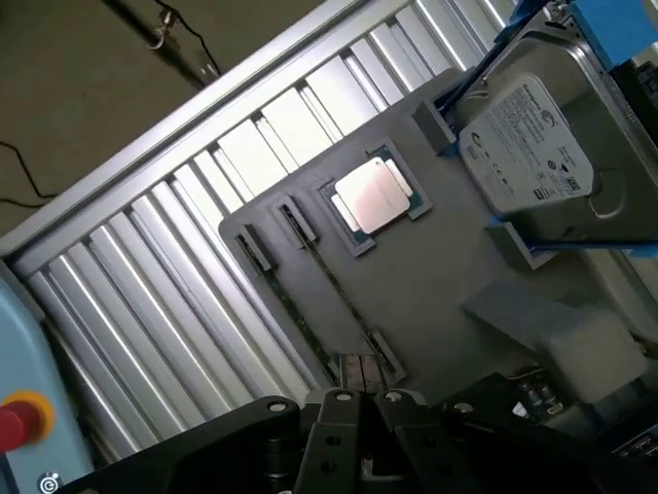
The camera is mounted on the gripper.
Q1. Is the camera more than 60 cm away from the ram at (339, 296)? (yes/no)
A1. no

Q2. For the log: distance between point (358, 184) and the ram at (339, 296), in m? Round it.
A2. 0.08

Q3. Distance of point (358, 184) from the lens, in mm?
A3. 273

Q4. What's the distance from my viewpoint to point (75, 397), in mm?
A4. 310

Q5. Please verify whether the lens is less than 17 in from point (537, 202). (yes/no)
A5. yes

